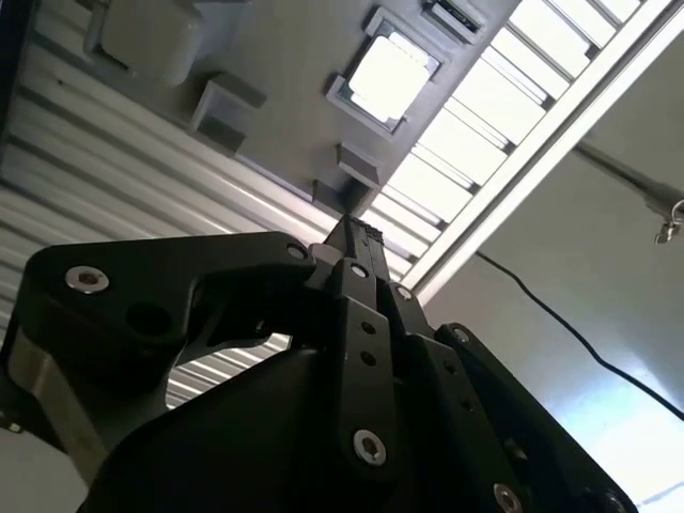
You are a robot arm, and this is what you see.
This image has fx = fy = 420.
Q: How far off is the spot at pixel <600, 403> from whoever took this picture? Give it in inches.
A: ~70.1 in
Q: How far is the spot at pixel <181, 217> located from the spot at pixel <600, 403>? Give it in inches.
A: ~78.8 in
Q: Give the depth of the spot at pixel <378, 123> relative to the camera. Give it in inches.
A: ~11.6 in
